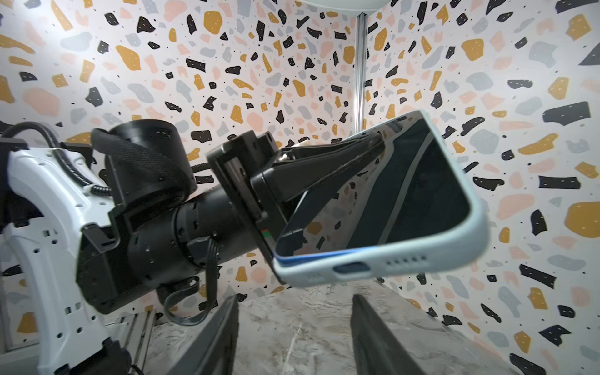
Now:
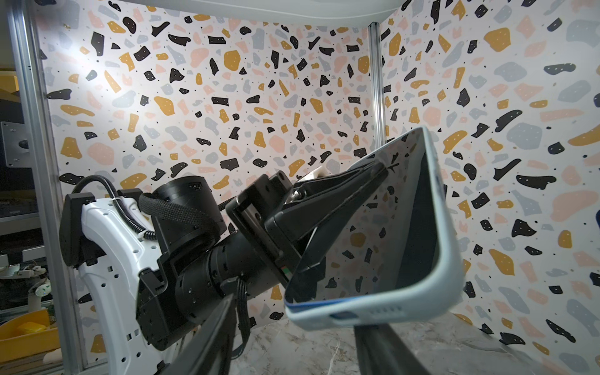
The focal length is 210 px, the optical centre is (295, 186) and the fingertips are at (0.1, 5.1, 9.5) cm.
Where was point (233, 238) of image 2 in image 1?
[208, 196]
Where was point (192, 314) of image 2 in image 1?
[147, 275]
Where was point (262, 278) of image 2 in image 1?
[237, 241]
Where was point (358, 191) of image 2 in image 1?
[354, 159]
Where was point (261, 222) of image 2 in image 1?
[246, 178]
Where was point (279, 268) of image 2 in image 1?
[259, 230]
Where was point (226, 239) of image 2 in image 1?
[198, 196]
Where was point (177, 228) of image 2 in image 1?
[137, 176]
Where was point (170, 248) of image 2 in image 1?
[126, 199]
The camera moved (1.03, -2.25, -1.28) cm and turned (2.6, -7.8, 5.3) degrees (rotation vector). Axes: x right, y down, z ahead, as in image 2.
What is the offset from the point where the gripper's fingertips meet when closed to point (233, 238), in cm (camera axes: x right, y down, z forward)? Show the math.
Match in image 1: (208, 196)
Lens distortion: small, but non-square pixels can throw off triangulation
Depth ≈ 17.5 cm
Right of the camera ≈ -5.1 cm
Down from the camera ≈ 4.1 cm
From the fingertips = (right, down, depth) − fingertips = (-5.1, 4.1, 17.5) − (0.1, 5.1, 9.5) = (-5.2, -1.0, 8.0) cm
Between the fingers? no
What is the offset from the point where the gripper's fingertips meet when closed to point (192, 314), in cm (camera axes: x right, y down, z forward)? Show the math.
Match in image 1: (147, 275)
Lens distortion: small, but non-square pixels can throw off triangulation
Depth ≈ 19.0 cm
Right of the camera ≈ -9.3 cm
Down from the camera ≈ 10.8 cm
From the fingertips = (right, down, depth) − fingertips = (-9.3, 10.8, 19.0) − (0.1, 5.1, 9.5) = (-9.4, 5.7, 9.5) cm
Between the fingers? no
